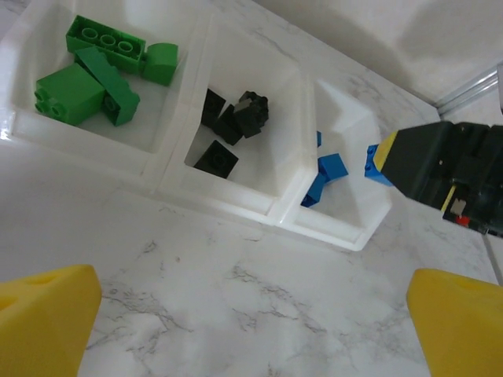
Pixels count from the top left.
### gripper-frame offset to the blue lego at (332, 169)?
The gripper should go 9.6 cm right, 9.6 cm down and 27.7 cm forward.

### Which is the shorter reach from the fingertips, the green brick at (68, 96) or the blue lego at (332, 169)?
Go with the green brick.

